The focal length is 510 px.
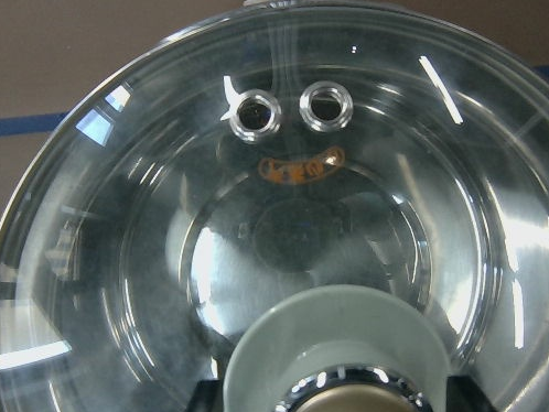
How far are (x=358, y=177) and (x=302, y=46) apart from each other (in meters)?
0.110

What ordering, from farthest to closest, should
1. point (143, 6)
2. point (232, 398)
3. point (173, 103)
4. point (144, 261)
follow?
point (143, 6) > point (144, 261) > point (173, 103) > point (232, 398)

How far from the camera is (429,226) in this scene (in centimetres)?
26.9

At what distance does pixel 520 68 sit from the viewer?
0.556 feet

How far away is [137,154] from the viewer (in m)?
0.217

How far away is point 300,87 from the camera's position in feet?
0.685

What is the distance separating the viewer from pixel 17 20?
0.959 feet

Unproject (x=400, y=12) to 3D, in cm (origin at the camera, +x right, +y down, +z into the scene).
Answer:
(4.2, -6.4, 16.7)

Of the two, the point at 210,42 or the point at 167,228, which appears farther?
the point at 167,228

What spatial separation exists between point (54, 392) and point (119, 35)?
19.3 centimetres

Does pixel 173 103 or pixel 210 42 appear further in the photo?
pixel 173 103

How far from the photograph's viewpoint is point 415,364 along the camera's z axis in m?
0.164

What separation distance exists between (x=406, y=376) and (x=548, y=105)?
105 millimetres

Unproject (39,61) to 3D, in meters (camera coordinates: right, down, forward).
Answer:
(-0.134, -0.082, 0.296)

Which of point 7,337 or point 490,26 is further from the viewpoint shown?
point 490,26

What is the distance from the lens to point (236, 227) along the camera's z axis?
0.948 feet

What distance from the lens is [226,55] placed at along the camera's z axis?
0.594 ft

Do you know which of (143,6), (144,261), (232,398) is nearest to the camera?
(232,398)

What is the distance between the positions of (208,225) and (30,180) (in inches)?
4.91

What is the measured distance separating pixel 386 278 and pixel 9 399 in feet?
0.611

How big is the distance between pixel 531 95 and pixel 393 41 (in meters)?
0.052

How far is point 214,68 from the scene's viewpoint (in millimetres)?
185

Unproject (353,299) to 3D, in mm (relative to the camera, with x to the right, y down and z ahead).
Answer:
(27, 32, 174)
